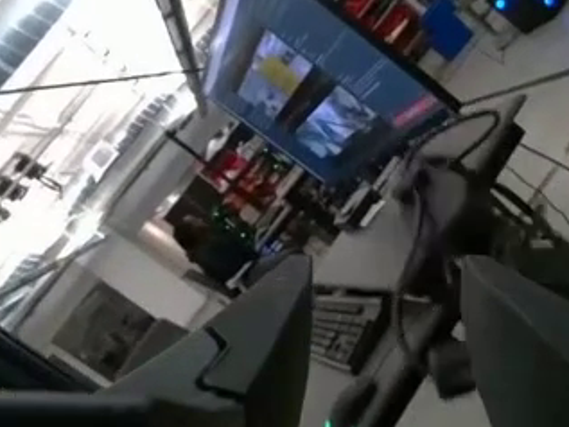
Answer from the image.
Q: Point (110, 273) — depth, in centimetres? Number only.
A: 450.5
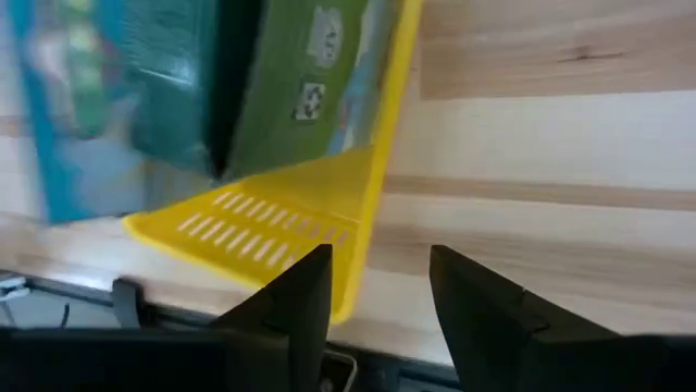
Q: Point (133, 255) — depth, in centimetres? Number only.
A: 26.7
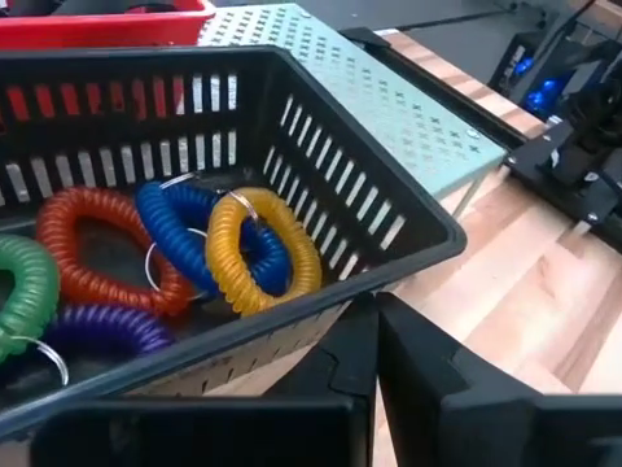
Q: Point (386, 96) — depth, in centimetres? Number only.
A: 27.9
